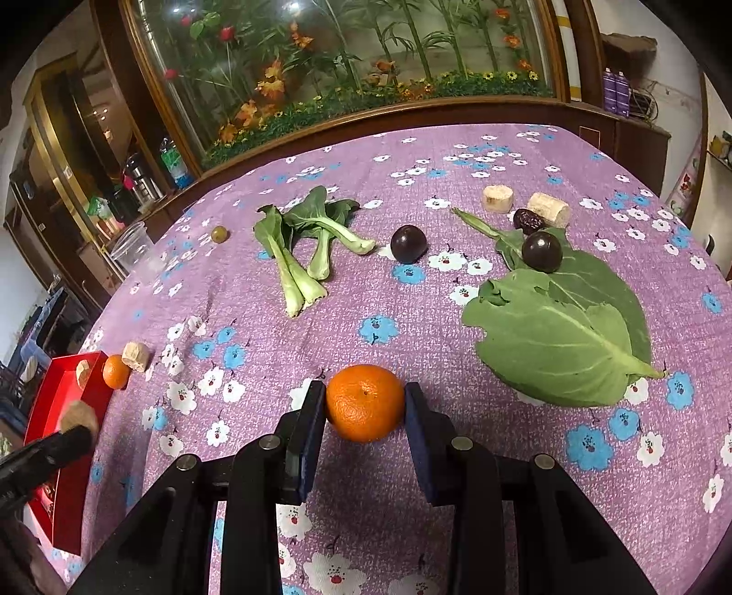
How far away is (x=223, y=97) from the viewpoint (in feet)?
2.949

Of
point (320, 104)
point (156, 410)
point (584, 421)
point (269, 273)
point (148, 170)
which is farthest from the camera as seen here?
point (148, 170)

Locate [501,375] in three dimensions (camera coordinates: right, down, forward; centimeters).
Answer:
(6.8, 2.9, 12.3)

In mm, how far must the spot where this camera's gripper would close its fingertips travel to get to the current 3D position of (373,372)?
21

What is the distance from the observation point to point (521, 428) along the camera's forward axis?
0.104 metres

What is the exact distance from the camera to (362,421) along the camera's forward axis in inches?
4.07

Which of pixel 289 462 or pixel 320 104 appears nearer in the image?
pixel 289 462

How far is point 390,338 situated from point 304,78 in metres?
1.252

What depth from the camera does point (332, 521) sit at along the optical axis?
100 mm

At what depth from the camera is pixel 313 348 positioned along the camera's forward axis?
0.167m

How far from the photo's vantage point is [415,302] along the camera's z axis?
0.172 metres

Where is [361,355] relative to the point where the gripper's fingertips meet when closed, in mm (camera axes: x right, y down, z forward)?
(-1, -14, 27)

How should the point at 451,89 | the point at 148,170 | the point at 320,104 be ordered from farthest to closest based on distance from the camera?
the point at 148,170 > the point at 320,104 > the point at 451,89

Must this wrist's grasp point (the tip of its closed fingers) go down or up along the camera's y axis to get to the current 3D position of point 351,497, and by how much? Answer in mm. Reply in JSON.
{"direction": "down", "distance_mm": 44}

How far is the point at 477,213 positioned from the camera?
0.720 ft

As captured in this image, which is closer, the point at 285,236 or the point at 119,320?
the point at 285,236

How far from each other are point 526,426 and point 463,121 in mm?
1170

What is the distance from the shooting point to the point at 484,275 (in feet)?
0.562

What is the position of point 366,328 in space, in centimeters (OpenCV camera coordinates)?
(0.3, 0.7, 16.7)

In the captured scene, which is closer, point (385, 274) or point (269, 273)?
point (385, 274)

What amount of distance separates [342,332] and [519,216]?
0.520ft

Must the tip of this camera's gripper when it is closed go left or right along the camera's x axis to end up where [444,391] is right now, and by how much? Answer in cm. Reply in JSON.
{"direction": "right", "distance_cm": 3.9}

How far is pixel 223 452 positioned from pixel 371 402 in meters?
0.100

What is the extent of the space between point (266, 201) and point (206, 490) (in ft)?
1.316

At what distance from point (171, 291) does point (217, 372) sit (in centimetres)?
19.2

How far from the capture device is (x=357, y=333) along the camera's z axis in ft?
0.547

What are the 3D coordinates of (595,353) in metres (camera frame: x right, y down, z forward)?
(0.118, 0.019, 0.104)
